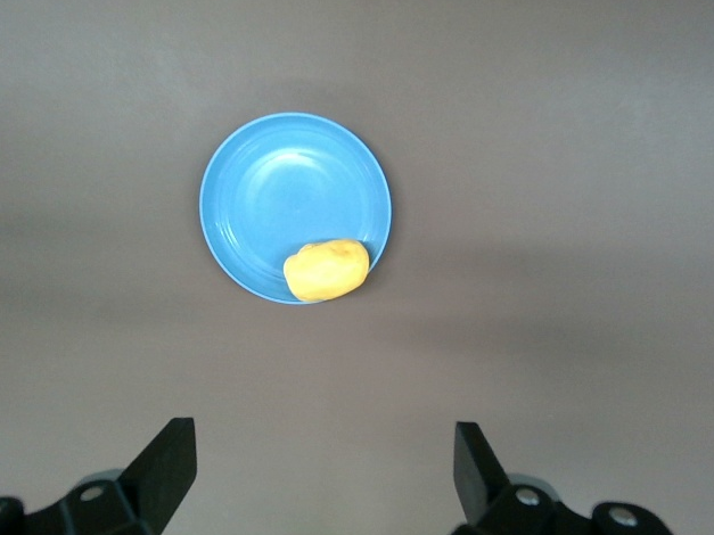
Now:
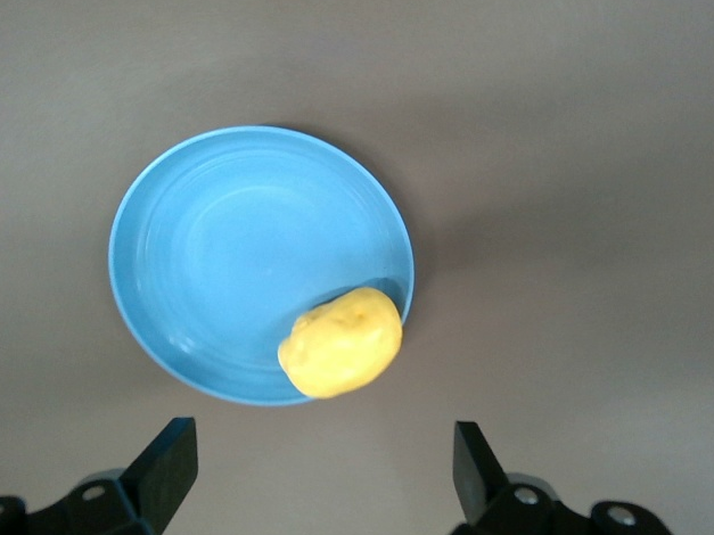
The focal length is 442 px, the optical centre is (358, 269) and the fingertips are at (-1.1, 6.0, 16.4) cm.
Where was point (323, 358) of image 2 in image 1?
[314, 268]
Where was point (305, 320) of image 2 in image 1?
[311, 245]
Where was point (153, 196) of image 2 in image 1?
[239, 145]
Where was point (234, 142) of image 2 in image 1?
[298, 123]
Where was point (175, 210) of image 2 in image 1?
[249, 159]
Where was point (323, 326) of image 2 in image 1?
[322, 249]
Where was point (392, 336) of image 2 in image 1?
[361, 271]
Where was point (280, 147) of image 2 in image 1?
[328, 134]
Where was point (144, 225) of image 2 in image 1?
[228, 163]
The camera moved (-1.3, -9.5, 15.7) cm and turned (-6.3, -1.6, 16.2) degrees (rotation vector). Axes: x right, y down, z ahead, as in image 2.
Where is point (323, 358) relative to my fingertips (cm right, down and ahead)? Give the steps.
In image 1: (314, 268)
Lens distortion: small
With the camera's turn undone = (314, 268) rotated by (6.3, 1.6, -16.2) degrees = (321, 231)
Disparity in y = 231 - 358 = -127 px
Pixels from centre = 231 - 269 = -38 px
Depth = (focal length · move down - pixels from centre · move ahead) / disparity = (442 · (-9.5) - (-38) · 15.7) / (-127) = (-4199 - (-596.6)) / (-127) = -3602.4 / (-127) = 28.4 cm
Right of the camera = (x - centre x) · depth / focal length = (323 - 358) · 28.4 / 442 = -2.2 cm
Down from the camera = (y - centre y) · depth / focal length = (358 - 269) · 28.4 / 442 = 5.7 cm
From the fingertips = (right, down, depth) - fingertips = (-2.2, 5.7, 28.4) - (-1.1, 6.0, 16.4) = (-1.1, -0.3, 12.0) cm
Would the fingertips close on that exact spot? no
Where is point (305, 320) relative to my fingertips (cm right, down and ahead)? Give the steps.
In image 1: (311, 245)
Lens distortion: small
With the camera's turn undone = (311, 245) rotated by (6.3, 1.6, -16.2) degrees = (311, 209)
Disparity in y = 209 - 320 = -111 px
Pixels from centre = 209 - 269 = -60 px
Depth = (focal length · move down - pixels from centre · move ahead) / disparity = (442 · (-9.5) - (-60) · 15.7) / (-111) = (-4199 - (-942)) / (-111) = -3257 / (-111) = 29.3 cm
Right of the camera = (x - centre x) · depth / focal length = (305 - 358) · 29.3 / 442 = -3.5 cm
Down from the camera = (y - centre y) · depth / focal length = (320 - 269) · 29.3 / 442 = 3.4 cm
From the fingertips = (right, down, depth) - fingertips = (-3.5, 3.4, 29.3) - (-1.1, 6.0, 16.4) = (-2.4, -2.6, 12.9) cm
Would the fingertips close on that exact spot? no
